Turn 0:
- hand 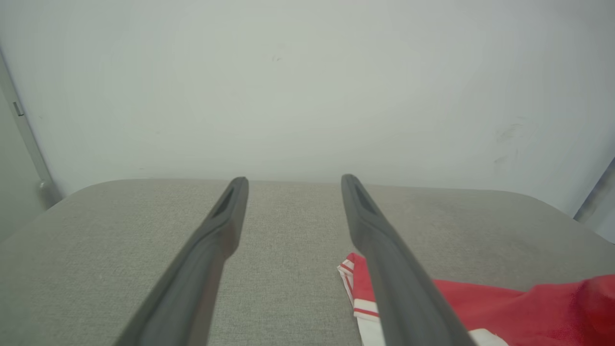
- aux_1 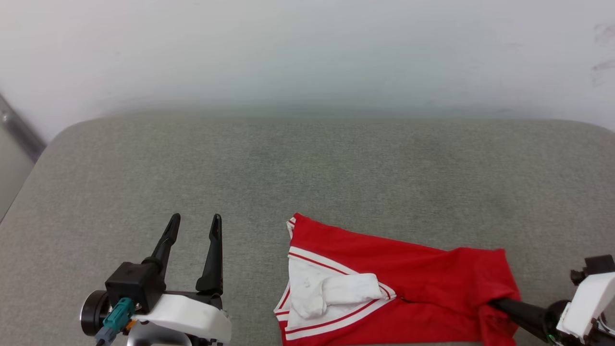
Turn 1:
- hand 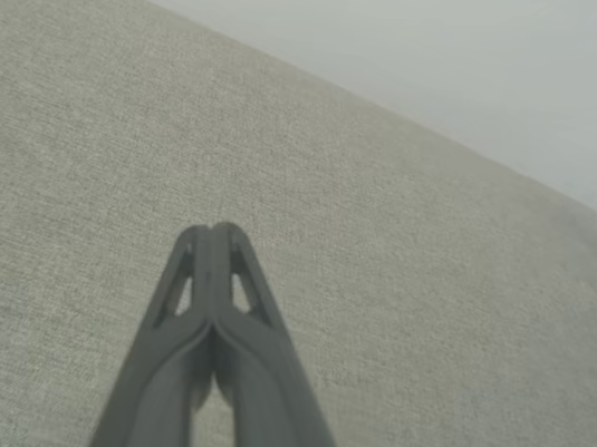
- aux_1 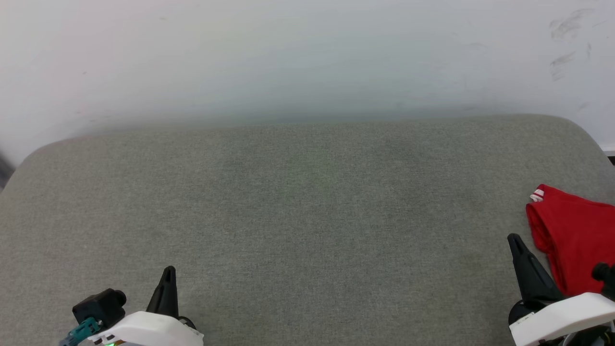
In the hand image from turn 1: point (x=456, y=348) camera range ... 29.9 cm
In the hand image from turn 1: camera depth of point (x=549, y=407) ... 30.5 cm
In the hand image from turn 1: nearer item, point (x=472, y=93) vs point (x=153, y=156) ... point (x=153, y=156)
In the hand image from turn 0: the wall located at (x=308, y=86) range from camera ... 61.7 cm
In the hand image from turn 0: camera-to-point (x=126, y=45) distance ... 54.4 cm
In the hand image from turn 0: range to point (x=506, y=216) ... 47.4 cm
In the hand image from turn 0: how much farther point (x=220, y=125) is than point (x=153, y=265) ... 34.6 cm
